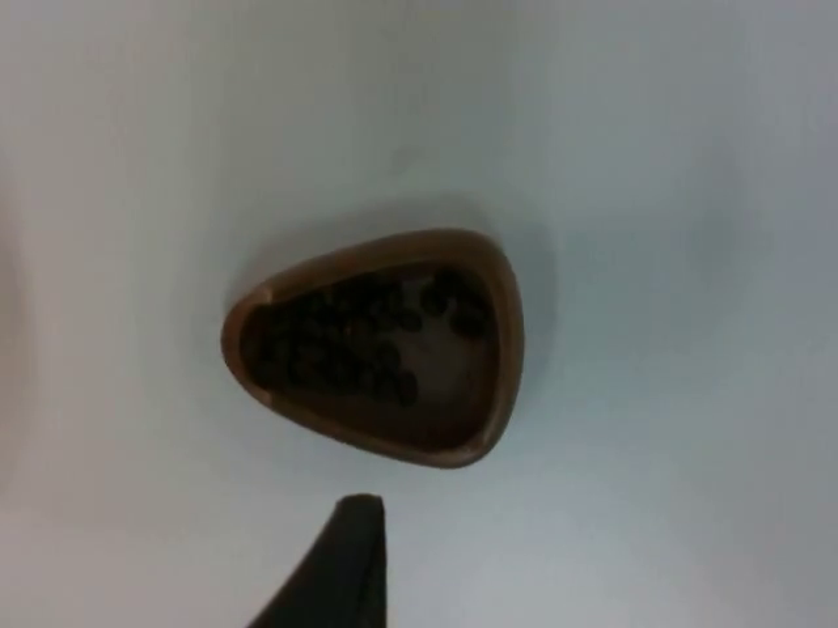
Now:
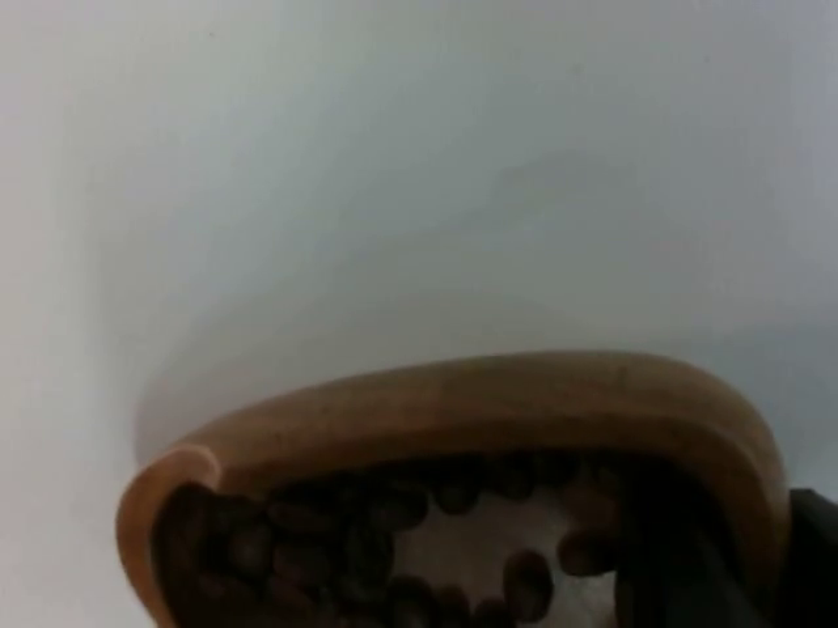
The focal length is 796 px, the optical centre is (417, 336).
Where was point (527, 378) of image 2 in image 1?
[407, 242]
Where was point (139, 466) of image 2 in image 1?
[217, 311]
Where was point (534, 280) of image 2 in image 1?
[415, 207]
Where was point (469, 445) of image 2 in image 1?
[381, 272]
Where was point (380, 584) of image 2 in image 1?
[342, 359]
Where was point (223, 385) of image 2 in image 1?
[261, 266]
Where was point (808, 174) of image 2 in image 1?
[538, 153]
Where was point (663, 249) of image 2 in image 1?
[475, 190]
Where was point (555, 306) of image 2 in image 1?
[426, 220]
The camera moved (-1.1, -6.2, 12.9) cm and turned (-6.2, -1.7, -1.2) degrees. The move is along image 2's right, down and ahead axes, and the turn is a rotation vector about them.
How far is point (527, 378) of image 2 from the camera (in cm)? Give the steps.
Match in image 1: (407, 242)
Lens distortion: small
Without the rotation = (407, 242) rotated by (6.2, 1.7, 1.2) degrees = (434, 153)
Shift in y = 153 - 378 = -225 px
Pixels from centre = 153 - 336 = -183 px
Depth = (focal length · move down - pixels from centre · move ahead) / shift = (796 · (-6.2) - (-183) · 12.9) / (-225) = (-4935.2 - (-2360.7)) / (-225) = -2574.5 / (-225) = 11.4 cm
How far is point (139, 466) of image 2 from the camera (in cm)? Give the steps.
Match in image 1: (217, 311)
Lens distortion: small
Without the rotation = (217, 311) rotated by (6.2, 1.7, 1.2) degrees = (242, 221)
Shift in y = 221 - 466 = -245 px
Pixels from centre = 221 - 336 = -115 px
Depth = (focal length · move down - pixels from centre · move ahead) / shift = (796 · (-6.2) - (-115) · 12.9) / (-245) = (-4935.2 - (-1483.5)) / (-245) = -3451.7 / (-245) = 14.1 cm
